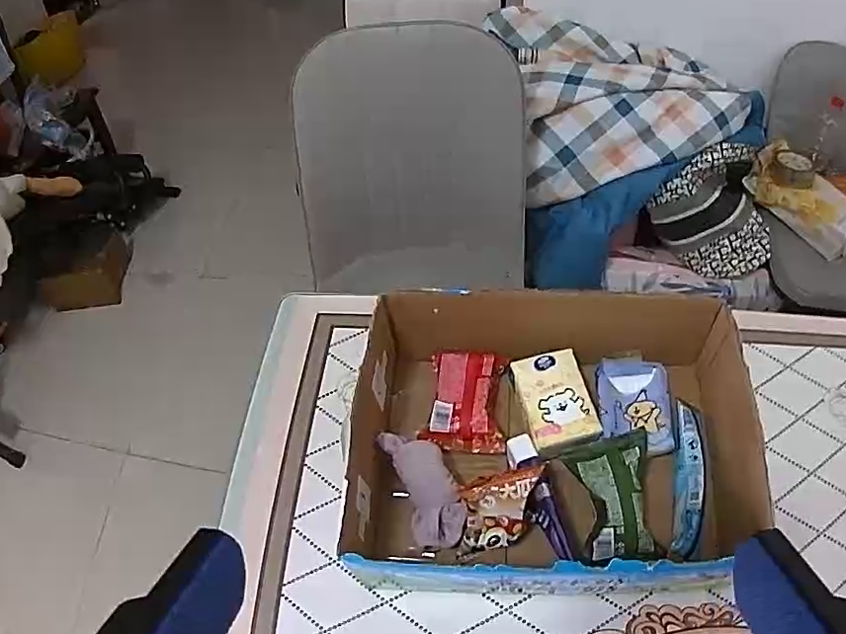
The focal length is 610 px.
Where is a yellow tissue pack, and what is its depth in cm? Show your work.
Pixel: (556, 402)
Edge pixels: (521, 413), (587, 388)
Span in pixels = √((587 - 521)² + (413 - 388)²) = 71 px
True span ≈ 6.8 cm
Depth = focal length × true span / span in pixels = 610 × 6.8 / 71 = 58.4 cm
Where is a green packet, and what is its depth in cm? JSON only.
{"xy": [611, 486], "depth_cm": 51.3}
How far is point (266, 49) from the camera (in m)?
2.598
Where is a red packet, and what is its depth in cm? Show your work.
Pixel: (463, 397)
Edge pixels: (461, 353), (461, 451)
Span in pixels = 451 - 353 = 98 px
True span ≈ 10.1 cm
Depth = focal length × true span / span in pixels = 610 × 10.1 / 98 = 62.9 cm
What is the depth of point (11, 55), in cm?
160.7
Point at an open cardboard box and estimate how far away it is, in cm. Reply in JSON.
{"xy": [741, 436], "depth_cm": 51.0}
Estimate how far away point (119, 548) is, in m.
1.251
